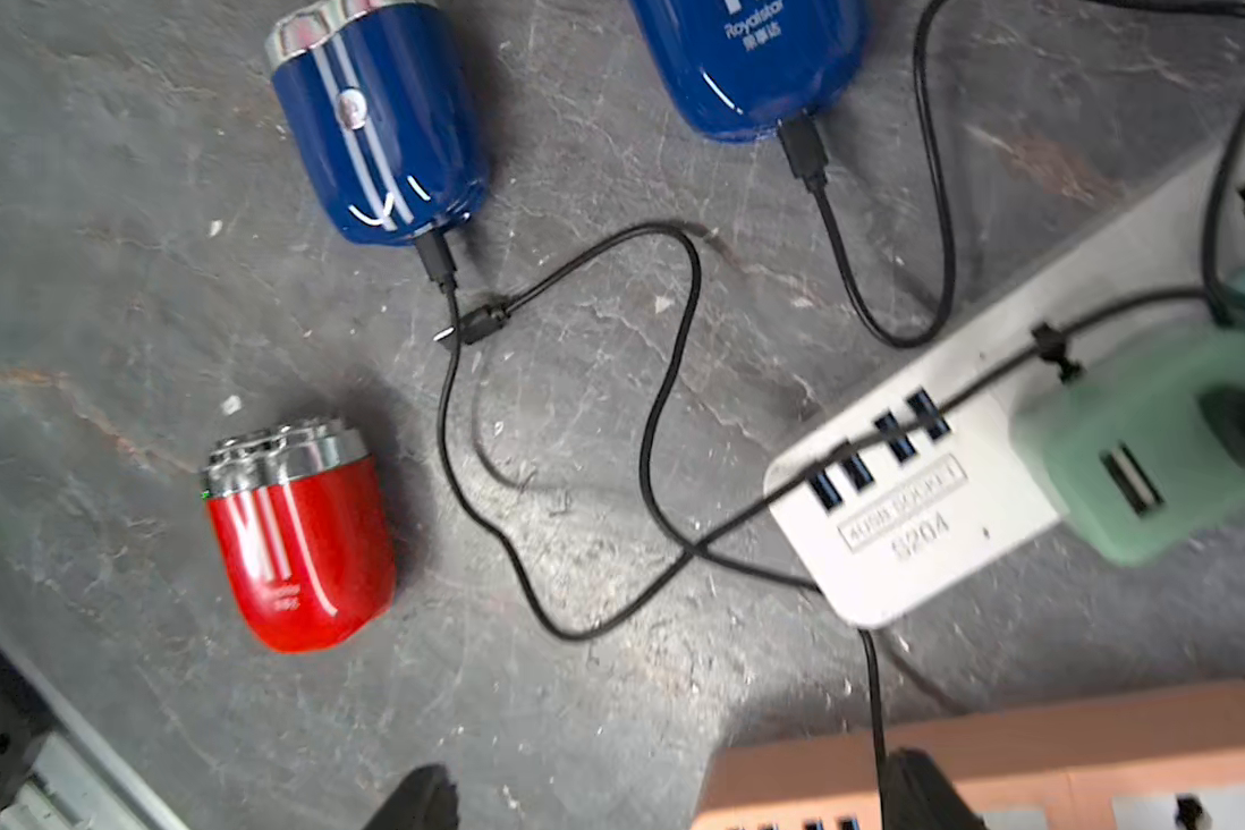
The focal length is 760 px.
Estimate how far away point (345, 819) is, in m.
0.287
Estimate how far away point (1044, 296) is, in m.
0.178
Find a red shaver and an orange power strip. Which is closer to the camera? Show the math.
Red shaver: pixel (298, 541), depth ≈ 23.9 cm
Orange power strip: pixel (1041, 824), depth ≈ 19.3 cm
Compare the depths: 19.3 < 23.9
Closer to the camera: orange power strip
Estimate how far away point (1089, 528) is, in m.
0.140
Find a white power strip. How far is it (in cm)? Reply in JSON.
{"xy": [911, 507], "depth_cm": 19.2}
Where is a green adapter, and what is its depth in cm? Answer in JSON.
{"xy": [1146, 447], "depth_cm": 13.5}
